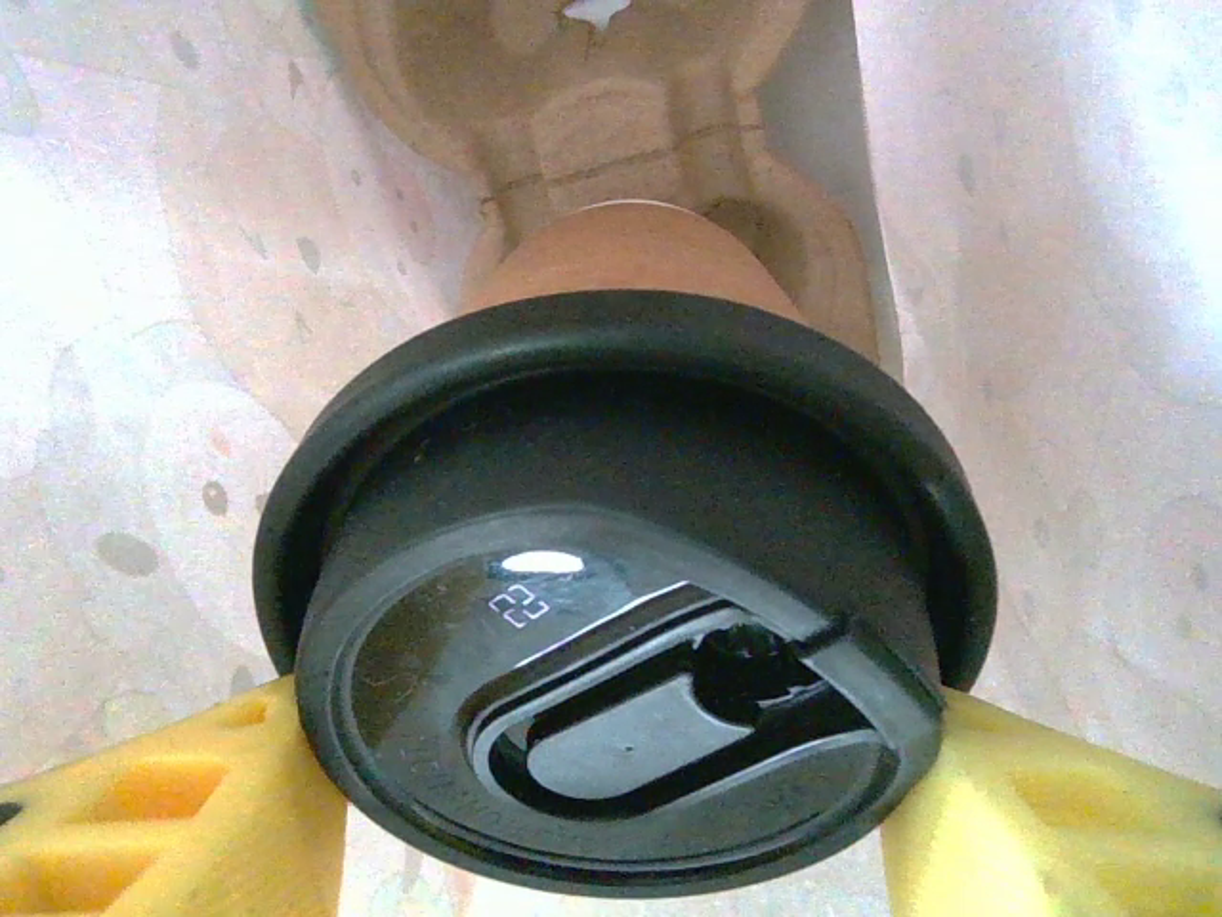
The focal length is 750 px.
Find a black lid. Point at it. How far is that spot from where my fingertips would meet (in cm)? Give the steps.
Where the fingertips would meet: pixel (618, 727), depth ≈ 9.4 cm
Black lid: pixel (634, 564), depth ≈ 6.4 cm
Forward = object depth − fingertip depth = 6.4 − 9.4 = -3.0 cm
Right of the fingertips ≈ 0.1 cm
Down from the fingertips ≈ -2.5 cm
Straight-line distance = √(forward² + right² + down²) = √((-3.0)² + 0.1² + (-2.5)²) = 3.9 cm
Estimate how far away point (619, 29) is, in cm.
17.6
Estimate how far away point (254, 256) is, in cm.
13.8
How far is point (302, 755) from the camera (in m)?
0.08
